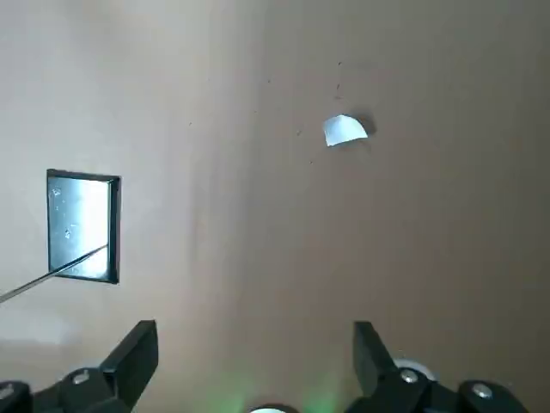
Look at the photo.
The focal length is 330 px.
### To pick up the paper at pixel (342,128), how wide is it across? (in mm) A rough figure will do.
Around 60 mm

